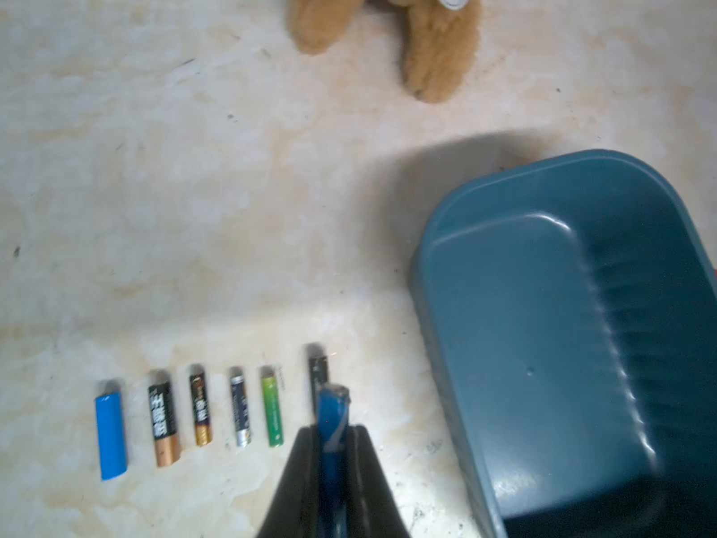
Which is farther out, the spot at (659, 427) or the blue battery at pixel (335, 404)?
the spot at (659, 427)
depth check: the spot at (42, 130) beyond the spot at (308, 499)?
yes
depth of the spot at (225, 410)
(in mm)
around 204 mm
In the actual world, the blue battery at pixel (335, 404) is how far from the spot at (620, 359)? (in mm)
around 253 mm
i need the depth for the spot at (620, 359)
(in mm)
around 233 mm
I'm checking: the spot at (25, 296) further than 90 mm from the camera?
yes
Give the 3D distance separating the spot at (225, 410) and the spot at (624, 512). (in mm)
around 276 mm
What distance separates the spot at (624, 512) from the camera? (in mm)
around 210 mm
